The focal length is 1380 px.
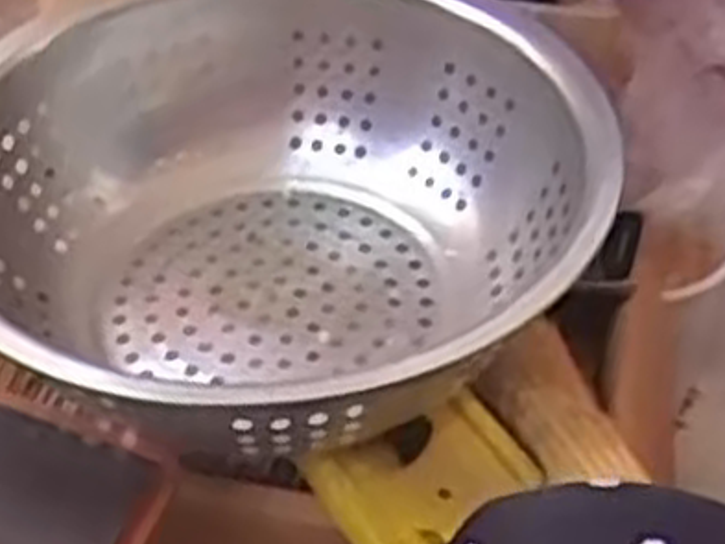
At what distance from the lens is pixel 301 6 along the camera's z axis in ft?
2.795

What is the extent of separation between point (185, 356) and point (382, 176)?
186 mm

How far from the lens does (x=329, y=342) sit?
771 mm

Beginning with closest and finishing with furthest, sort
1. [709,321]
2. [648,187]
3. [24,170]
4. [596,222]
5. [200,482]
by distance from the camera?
[596,222], [200,482], [24,170], [648,187], [709,321]

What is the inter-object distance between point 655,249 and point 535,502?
641mm

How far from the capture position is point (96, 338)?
2.551 feet

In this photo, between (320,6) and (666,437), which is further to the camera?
(666,437)

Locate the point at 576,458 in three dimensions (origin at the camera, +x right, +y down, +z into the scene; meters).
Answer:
(0.107, 0.093, 0.706)

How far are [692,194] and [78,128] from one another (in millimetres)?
470

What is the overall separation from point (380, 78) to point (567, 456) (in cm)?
27.8

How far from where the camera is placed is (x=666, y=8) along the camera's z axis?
1071mm

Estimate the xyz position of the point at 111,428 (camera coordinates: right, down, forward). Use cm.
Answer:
(-12.2, 7.6, 66.6)

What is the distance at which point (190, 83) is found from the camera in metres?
0.862

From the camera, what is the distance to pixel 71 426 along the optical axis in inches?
26.18

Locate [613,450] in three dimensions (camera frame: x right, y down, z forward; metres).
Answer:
(0.124, 0.088, 0.699)

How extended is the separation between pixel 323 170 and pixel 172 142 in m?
0.097

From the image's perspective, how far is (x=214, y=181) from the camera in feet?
2.819

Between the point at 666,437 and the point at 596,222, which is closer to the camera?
the point at 596,222

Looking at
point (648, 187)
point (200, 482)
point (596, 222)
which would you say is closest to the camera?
point (596, 222)

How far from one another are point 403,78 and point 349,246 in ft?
0.376

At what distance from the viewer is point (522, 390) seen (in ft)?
2.462

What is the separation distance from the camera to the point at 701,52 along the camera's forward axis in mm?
1084

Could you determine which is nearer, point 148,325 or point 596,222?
point 596,222
